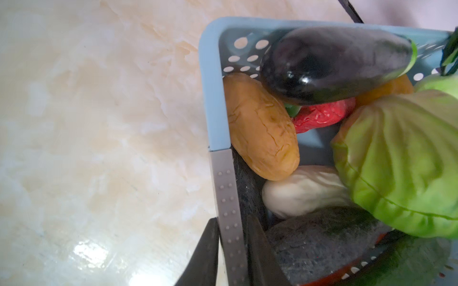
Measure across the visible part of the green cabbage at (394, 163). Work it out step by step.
True size ~ 8.4 cm
Edge pixels: (394, 94), (394, 228)
Size in pixels = 228 - 94 = 134 px
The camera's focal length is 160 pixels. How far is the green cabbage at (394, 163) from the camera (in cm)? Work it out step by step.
Distance from the camera = focal length * true size / size in pixels = 160 * 8.4 / 134 = 10.0 cm
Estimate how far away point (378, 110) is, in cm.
11.3
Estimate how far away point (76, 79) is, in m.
0.13
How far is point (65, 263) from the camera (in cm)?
12.7
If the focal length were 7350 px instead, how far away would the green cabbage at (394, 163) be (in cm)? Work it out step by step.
Distance from the camera = focal length * true size / size in pixels = 7350 * 8.4 / 134 = 460.7 cm
